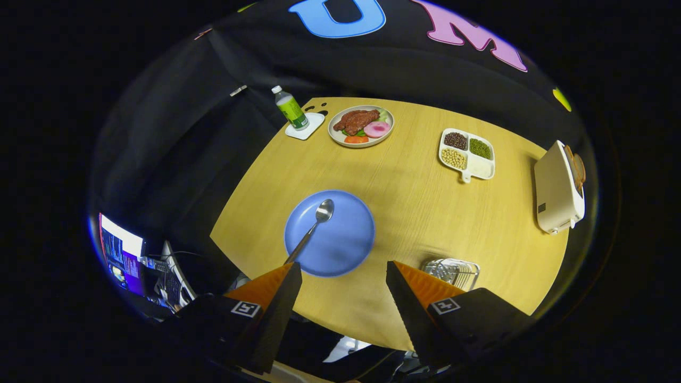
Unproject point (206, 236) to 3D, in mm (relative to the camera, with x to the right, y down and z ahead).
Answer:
(-799, 255, 756)

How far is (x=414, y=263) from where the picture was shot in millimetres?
288

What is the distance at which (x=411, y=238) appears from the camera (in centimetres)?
31.3

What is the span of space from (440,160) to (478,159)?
108 mm

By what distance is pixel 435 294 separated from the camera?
80 mm

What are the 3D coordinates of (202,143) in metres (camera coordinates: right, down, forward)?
(-0.675, -0.305, 0.589)

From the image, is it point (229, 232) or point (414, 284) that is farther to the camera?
point (229, 232)

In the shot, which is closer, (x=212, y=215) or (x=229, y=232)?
(x=229, y=232)

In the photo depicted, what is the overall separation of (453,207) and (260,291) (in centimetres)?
36.1

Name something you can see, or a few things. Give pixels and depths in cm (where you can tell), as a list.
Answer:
- wire cutlery holder (452, 270)
- blue plate (340, 242): 34.4 cm
- single spoon (314, 223): 37.9 cm
- toaster (558, 189)
- small bottle (290, 108): 47.0 cm
- round wooden table (415, 213): 33.4 cm

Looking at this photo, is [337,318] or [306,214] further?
[306,214]

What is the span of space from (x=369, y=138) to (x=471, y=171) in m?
0.287

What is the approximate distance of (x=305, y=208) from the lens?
392mm

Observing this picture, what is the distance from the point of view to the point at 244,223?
444 mm

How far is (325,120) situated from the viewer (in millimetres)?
570

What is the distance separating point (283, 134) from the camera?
0.605 metres

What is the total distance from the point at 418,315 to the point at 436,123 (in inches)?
21.70

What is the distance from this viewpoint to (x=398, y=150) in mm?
420
